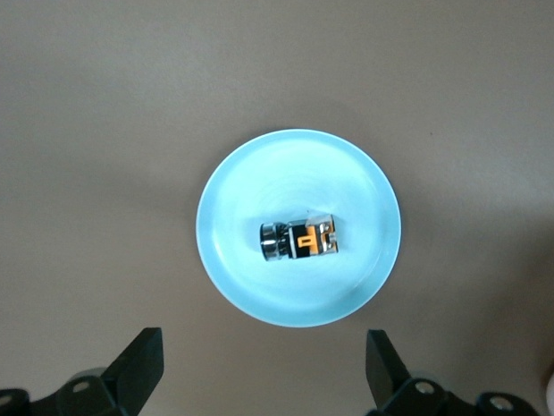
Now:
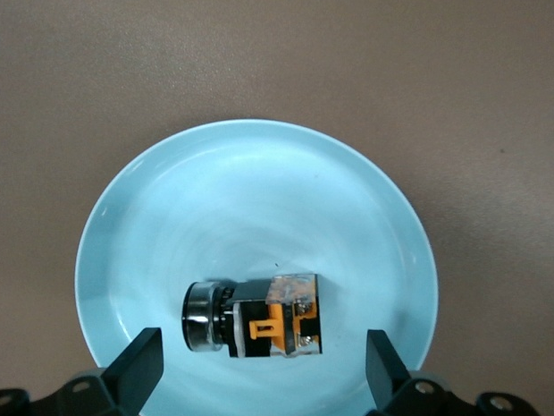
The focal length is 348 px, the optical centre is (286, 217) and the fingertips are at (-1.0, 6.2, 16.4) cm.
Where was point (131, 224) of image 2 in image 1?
[224, 195]
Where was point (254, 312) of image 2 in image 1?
[300, 232]
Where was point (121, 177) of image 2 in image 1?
[219, 169]
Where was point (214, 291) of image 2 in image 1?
[275, 226]
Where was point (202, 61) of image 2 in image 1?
[258, 99]
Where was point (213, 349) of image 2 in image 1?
[278, 259]
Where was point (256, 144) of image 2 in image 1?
[293, 142]
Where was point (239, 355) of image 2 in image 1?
[293, 256]
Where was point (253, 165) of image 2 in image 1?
[292, 154]
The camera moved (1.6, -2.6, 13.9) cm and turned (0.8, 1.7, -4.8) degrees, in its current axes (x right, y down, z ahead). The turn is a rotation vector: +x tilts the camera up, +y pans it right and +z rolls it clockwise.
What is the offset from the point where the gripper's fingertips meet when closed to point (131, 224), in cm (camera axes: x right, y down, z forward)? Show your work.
Same point in image 1: (224, 195)
Lens distortion: small
With the camera's turn undone = (224, 195) rotated by (-0.8, -1.7, 4.8) degrees = (215, 194)
Disparity in x = 215 - 131 = 84 px
Pixels from centre = 215 - 286 = -71 px
Depth = (focal length * move right - pixels from centre * move ahead) / disparity = (348 * 1.6 - (-71) * 13.9) / 84 = (556.8 - (-986.9)) / 84 = 1543.7 / 84 = 18.4 cm
Right of the camera = (x - centre x) * depth / focal length = (131 - 286) * 18.4 / 348 = -8.2 cm
Down from the camera = (y - centre y) * depth / focal length = (224 - 217) * 18.4 / 348 = 0.4 cm
From the fingertips = (right, down, depth) - fingertips = (-8.2, 0.4, 18.4) - (-1.0, 6.2, 16.4) = (-7.2, -5.8, 2.0) cm
Is that point where the fingertips would close? no
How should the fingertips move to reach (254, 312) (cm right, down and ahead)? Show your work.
Same point in image 1: (300, 232)
Lens distortion: small
With the camera's turn undone = (300, 232) rotated by (-0.8, -1.7, 4.8) degrees = (288, 238)
Disparity in y = 238 - 312 = -74 px
Pixels from centre = 238 - 217 = 21 px
Depth = (focal length * move down - pixels from centre * move ahead) / disparity = (348 * (-2.6) - 21 * 13.9) / (-74) = (-904.8 - 291.9) / (-74) = -1196.7 / (-74) = 16.2 cm
Right of the camera = (x - centre x) * depth / focal length = (254 - 286) * 16.2 / 348 = -1.5 cm
Down from the camera = (y - centre y) * depth / focal length = (312 - 217) * 16.2 / 348 = 4.4 cm
From the fingertips = (right, down, depth) - fingertips = (-1.5, 4.4, 16.2) - (-1.0, 6.2, 16.4) = (-0.5, -1.8, -0.2) cm
Is that point where the fingertips would close? maybe
